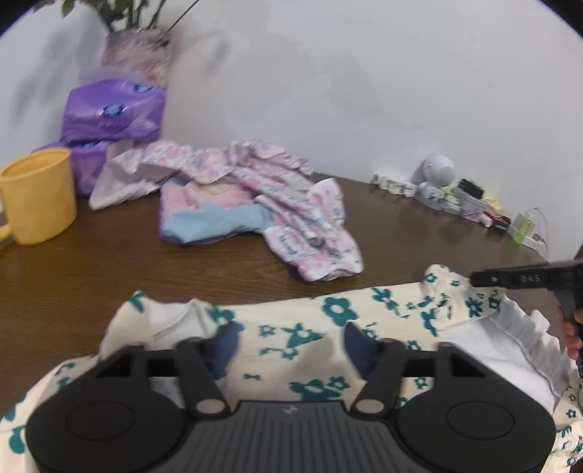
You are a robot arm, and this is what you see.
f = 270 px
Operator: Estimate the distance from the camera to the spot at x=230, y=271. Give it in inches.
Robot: It's about 9.2 inches away.
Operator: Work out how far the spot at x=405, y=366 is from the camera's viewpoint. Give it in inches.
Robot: 3.1 inches.
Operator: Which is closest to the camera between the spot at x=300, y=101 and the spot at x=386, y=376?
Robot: The spot at x=386, y=376, it seems.
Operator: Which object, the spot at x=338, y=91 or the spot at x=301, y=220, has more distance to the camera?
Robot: That would be the spot at x=338, y=91.
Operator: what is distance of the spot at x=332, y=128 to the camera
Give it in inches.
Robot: It's roughly 20.6 inches from the lens.
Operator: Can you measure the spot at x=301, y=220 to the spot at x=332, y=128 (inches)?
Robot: Around 13.5 inches, point to point.
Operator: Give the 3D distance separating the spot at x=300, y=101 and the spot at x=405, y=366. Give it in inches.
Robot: 21.1 inches
